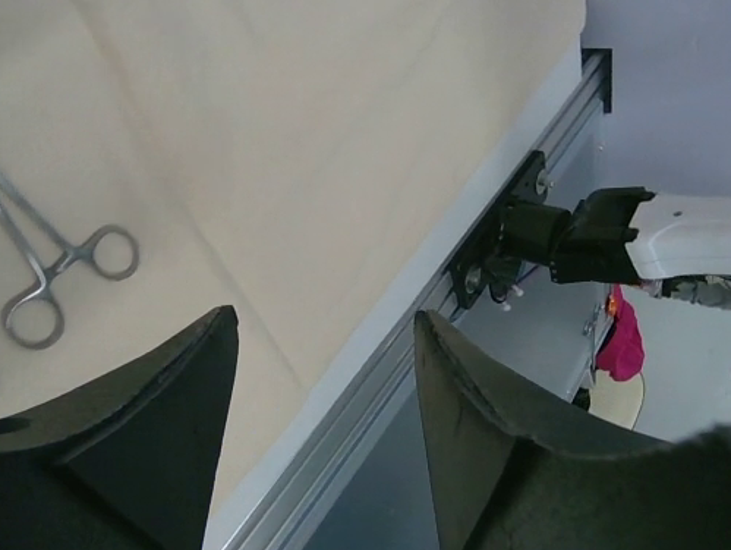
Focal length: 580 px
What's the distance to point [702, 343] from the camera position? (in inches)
Around 102.9 in.

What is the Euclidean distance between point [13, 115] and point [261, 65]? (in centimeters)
Just about 13.4 cm.

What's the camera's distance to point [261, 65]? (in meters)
Estimated at 0.315 m.

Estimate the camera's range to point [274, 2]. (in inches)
Approximately 12.3 in.

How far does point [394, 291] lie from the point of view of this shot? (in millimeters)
488 mm.

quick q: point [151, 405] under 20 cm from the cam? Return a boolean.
true

